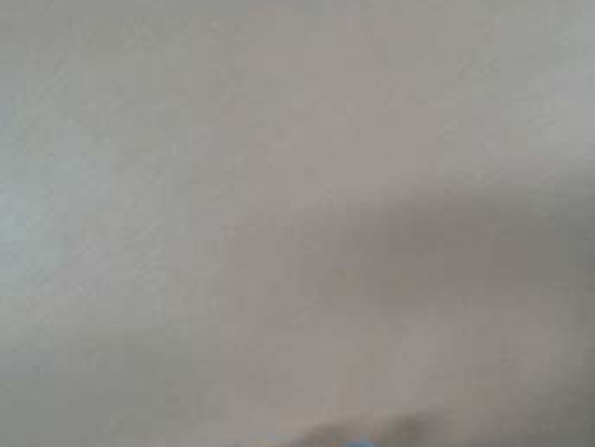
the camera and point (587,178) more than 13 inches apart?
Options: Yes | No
No

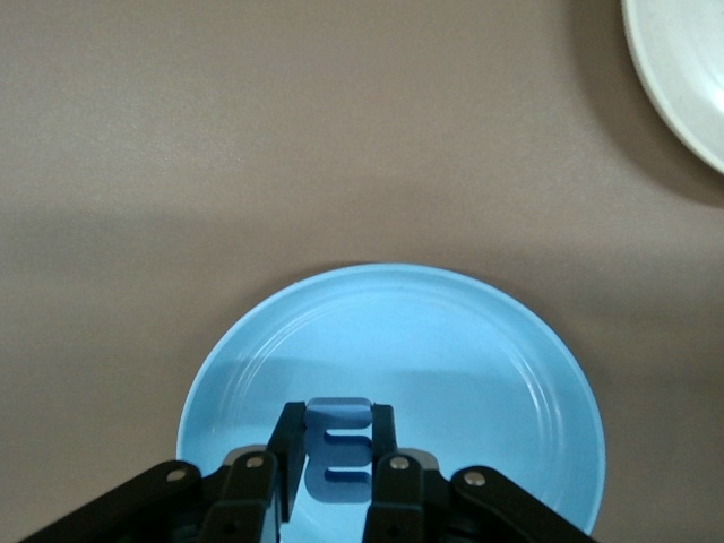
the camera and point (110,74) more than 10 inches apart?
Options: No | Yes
No

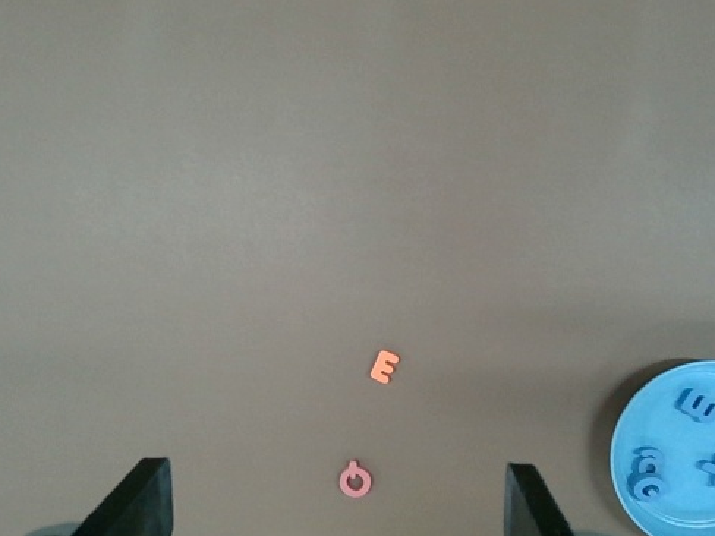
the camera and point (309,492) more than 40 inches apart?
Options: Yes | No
No

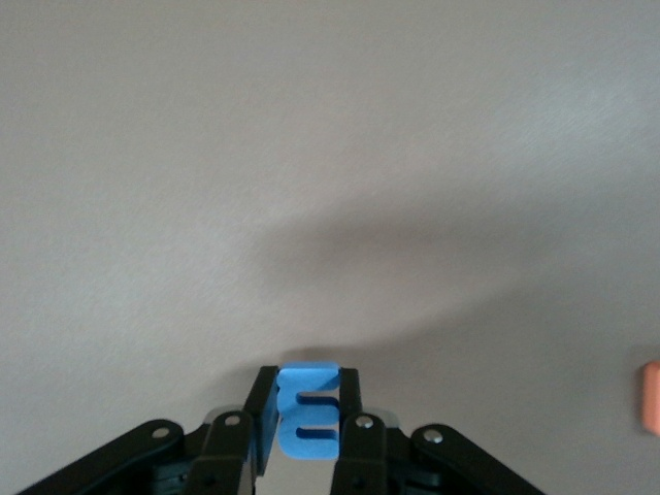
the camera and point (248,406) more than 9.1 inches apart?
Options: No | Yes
No

